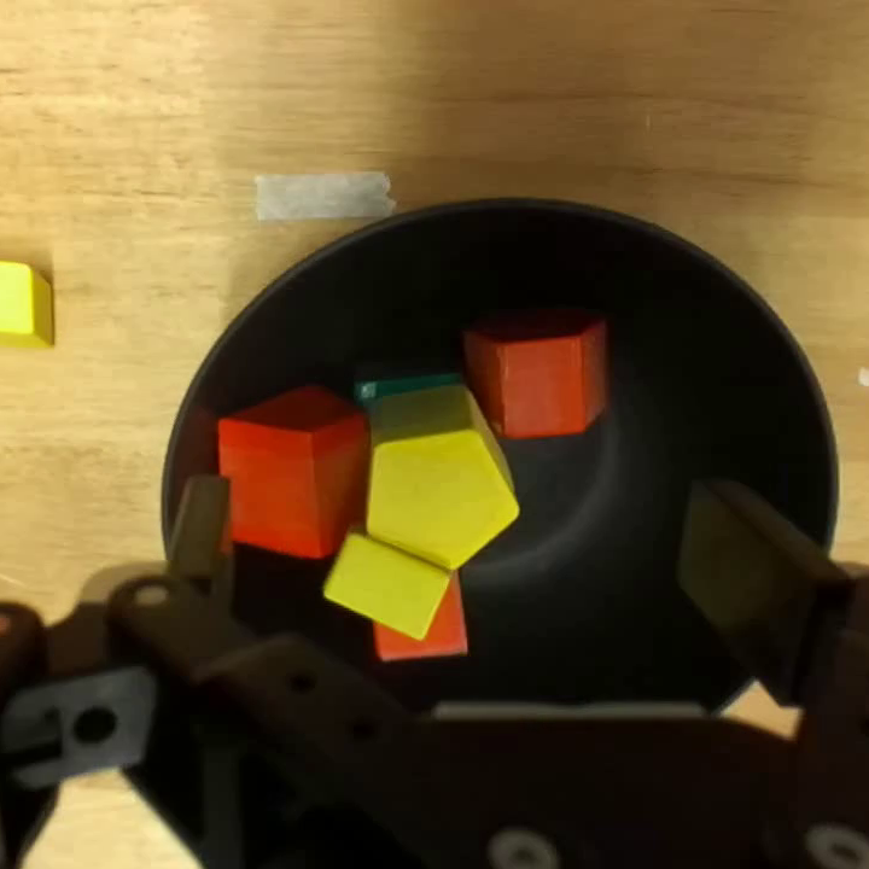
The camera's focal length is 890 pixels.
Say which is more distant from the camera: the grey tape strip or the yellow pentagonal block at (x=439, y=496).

the grey tape strip

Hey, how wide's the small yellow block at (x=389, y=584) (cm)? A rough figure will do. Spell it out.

two centimetres

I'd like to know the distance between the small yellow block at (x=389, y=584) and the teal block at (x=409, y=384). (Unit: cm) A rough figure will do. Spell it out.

six centimetres

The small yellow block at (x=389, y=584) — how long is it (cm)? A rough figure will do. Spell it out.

three centimetres

